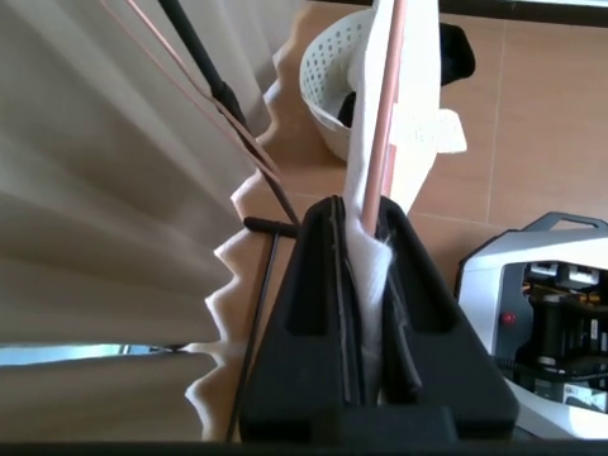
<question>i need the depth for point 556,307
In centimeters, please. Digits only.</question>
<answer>103.4</answer>
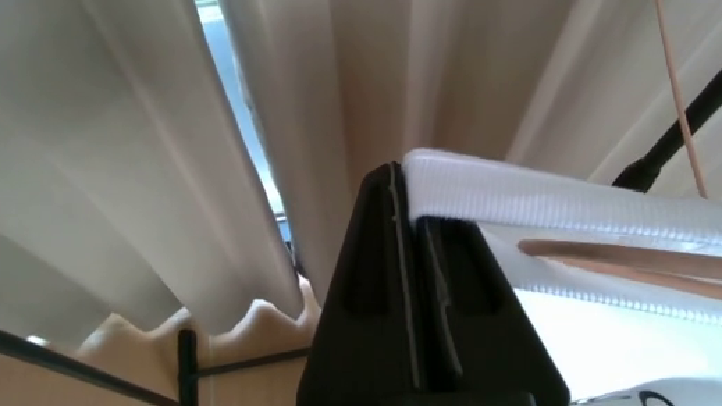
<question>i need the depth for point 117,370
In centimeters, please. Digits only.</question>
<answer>115.3</answer>
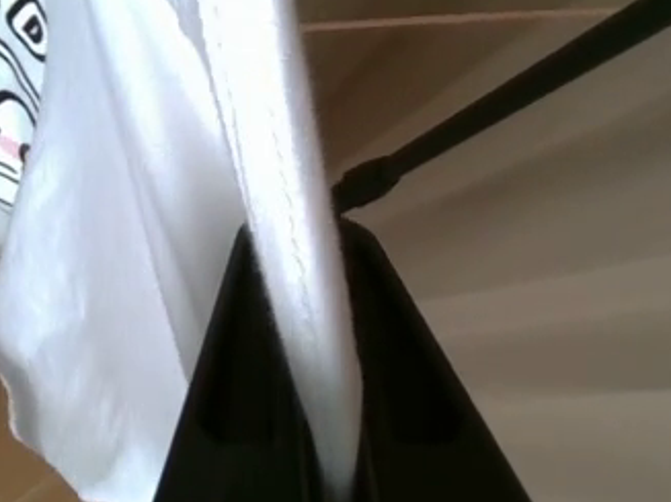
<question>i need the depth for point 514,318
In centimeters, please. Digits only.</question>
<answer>88.9</answer>
